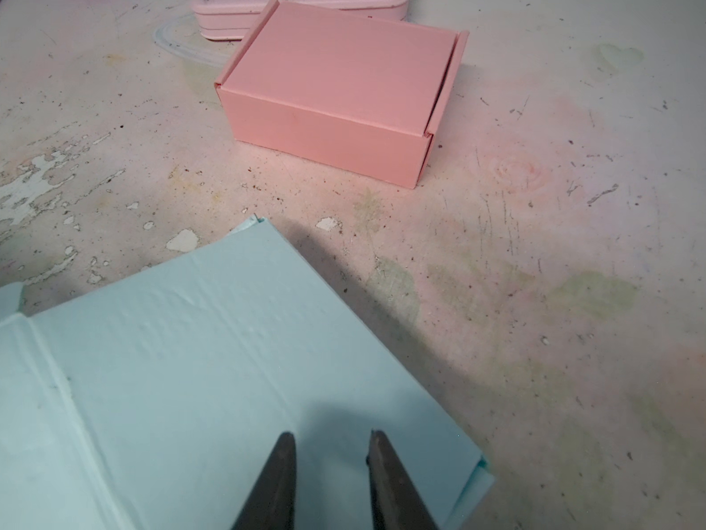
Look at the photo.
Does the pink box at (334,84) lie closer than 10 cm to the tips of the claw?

no

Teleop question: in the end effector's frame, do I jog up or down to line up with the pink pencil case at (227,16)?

up

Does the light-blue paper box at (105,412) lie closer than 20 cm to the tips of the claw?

yes

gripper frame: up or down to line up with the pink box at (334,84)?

up

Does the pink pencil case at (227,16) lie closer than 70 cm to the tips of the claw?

yes

